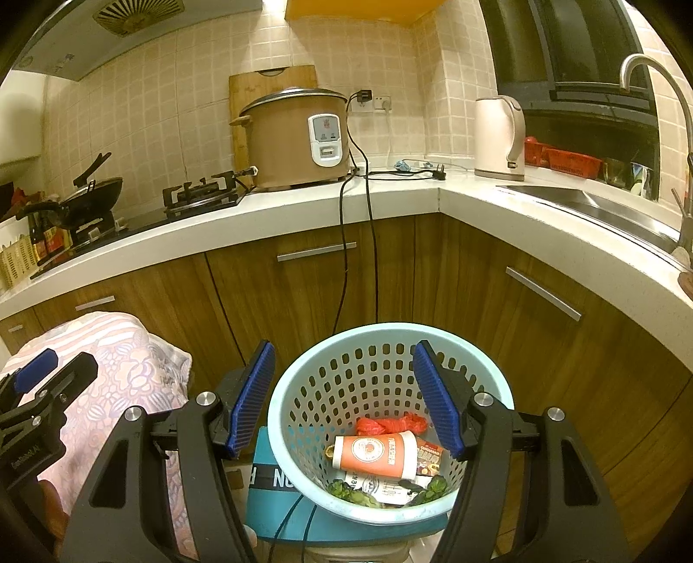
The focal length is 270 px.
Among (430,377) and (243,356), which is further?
(243,356)

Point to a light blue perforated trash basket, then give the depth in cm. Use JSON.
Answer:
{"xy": [386, 338], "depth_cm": 37.5}

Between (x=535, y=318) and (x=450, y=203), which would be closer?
(x=535, y=318)

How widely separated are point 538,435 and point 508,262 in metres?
0.345

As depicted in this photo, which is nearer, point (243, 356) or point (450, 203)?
point (450, 203)

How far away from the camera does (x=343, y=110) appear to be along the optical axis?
0.550m

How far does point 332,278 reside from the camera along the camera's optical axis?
50.6 cm

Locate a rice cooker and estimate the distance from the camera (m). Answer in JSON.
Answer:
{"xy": [299, 139], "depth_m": 0.509}

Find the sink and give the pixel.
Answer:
(598, 208)

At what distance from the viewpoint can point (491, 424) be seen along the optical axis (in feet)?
0.212

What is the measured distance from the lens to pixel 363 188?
18.85 inches

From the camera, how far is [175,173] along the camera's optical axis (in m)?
0.793

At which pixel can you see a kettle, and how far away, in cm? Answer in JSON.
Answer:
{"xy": [498, 139], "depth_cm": 54.8}

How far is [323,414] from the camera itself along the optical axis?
1.191 ft

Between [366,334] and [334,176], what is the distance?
385 millimetres

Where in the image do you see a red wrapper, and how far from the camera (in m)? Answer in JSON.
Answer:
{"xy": [386, 425], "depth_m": 0.392}

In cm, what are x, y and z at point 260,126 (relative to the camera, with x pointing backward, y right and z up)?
(-50.2, -19.0, 34.8)

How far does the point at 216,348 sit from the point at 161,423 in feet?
1.637

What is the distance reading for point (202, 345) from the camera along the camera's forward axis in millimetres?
497

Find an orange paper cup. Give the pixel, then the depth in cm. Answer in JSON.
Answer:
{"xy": [375, 455], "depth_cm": 31.1}

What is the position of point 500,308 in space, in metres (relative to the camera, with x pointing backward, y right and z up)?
(-0.382, 0.252, -0.042)

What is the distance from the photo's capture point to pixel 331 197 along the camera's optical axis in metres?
0.423

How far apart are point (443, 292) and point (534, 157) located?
64.5cm
